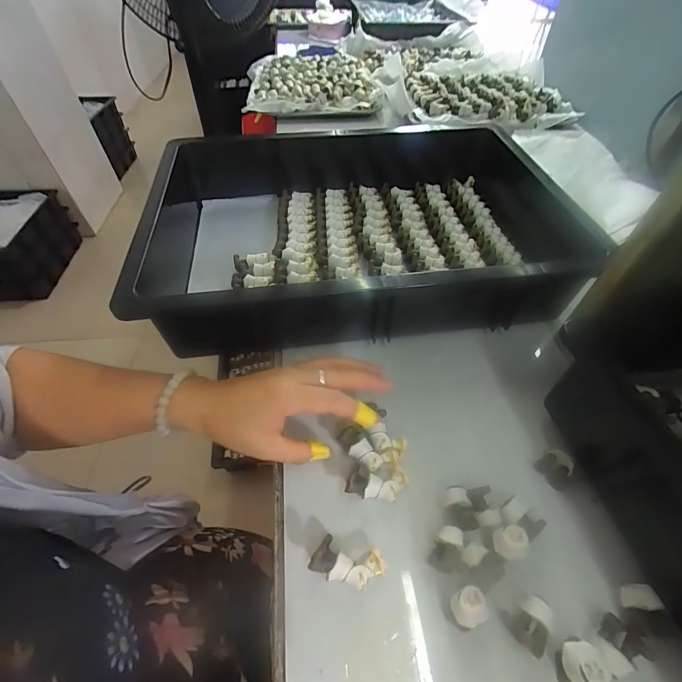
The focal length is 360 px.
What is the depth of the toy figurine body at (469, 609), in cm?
22.7
